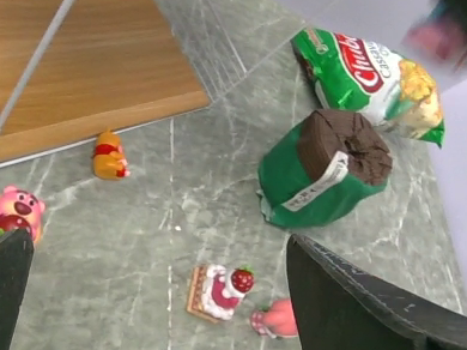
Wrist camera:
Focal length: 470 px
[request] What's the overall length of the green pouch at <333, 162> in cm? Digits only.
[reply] 16.6
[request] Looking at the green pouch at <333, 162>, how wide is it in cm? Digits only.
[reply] 11.7
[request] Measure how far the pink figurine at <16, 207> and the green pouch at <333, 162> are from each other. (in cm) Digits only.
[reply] 32.6
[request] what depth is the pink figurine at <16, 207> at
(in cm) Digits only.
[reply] 36.2
